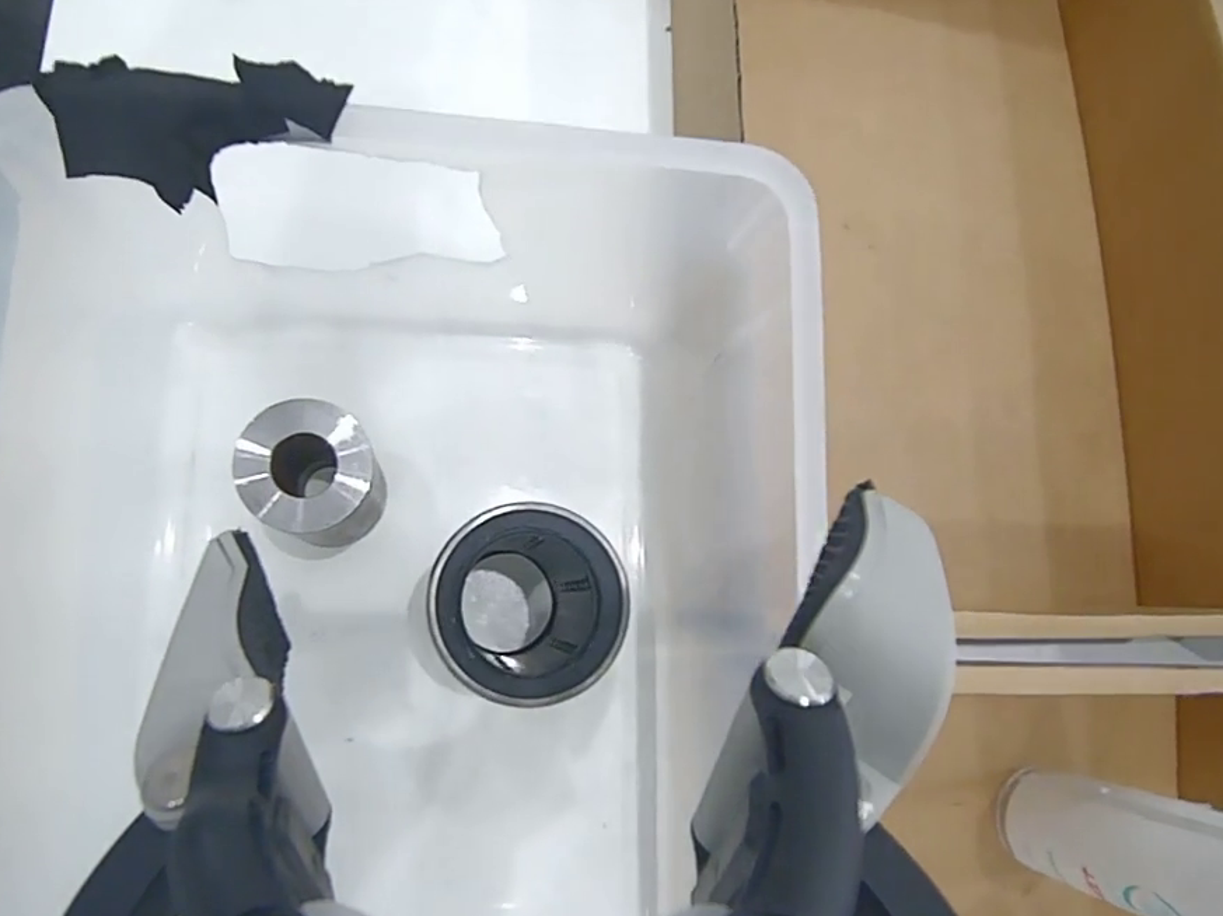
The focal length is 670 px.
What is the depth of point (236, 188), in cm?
16.8
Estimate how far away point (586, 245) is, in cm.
19.5
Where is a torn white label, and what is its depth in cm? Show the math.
Pixel: (306, 206)
Edges: (217, 199), (493, 224)
Apparent span = √((493 − 217)² + (224 − 199)²) = 277 px
Real span ≈ 7.2 cm
Distance from the camera = focal length × real span ÷ apparent span = 670 × 7.2 ÷ 277 = 17.4 cm
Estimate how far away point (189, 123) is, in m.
0.15
